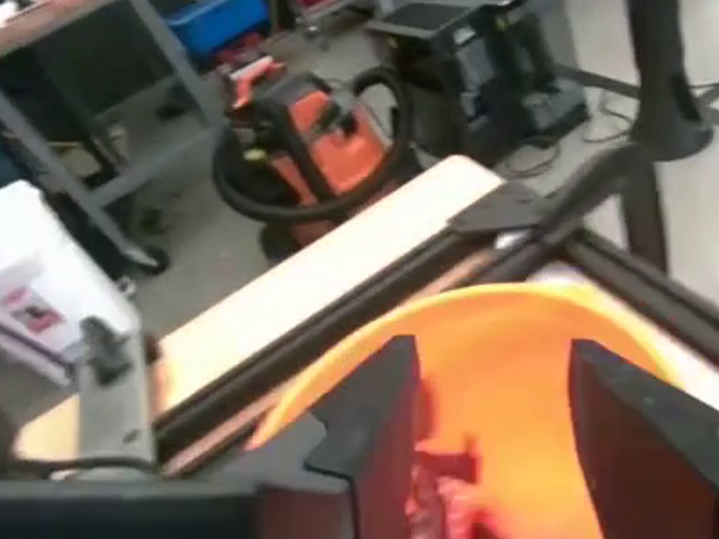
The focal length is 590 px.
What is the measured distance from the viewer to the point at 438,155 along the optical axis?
6.385ft

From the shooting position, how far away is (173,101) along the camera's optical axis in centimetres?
278.2

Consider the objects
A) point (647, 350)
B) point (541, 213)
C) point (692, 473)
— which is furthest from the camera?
point (541, 213)

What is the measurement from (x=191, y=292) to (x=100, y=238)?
45.3 centimetres

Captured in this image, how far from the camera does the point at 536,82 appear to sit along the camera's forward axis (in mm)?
1769

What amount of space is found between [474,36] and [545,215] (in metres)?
1.453

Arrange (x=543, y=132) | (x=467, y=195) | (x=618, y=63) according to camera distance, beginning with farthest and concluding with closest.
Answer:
(x=618, y=63)
(x=543, y=132)
(x=467, y=195)

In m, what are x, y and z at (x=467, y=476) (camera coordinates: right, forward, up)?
(0.046, 0.243, -0.087)

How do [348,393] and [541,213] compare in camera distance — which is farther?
[541,213]

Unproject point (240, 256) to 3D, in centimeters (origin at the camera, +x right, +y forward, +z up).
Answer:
(-42.1, 219.7, 4.7)

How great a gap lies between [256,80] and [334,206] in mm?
496

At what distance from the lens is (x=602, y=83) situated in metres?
1.935

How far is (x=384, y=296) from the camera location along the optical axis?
405 mm

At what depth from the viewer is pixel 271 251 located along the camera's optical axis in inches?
81.99

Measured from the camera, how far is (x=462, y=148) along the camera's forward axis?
1.790 meters

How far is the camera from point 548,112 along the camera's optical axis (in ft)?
5.769

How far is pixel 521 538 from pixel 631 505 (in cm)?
17.7

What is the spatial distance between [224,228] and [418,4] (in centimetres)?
114.8

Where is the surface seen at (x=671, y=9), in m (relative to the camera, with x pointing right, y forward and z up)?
(0.776, 1.347, 0.650)

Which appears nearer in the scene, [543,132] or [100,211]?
[543,132]

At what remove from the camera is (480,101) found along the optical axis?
1.717 m

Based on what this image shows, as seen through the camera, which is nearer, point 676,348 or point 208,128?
point 676,348

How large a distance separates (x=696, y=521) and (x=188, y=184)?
3043 millimetres
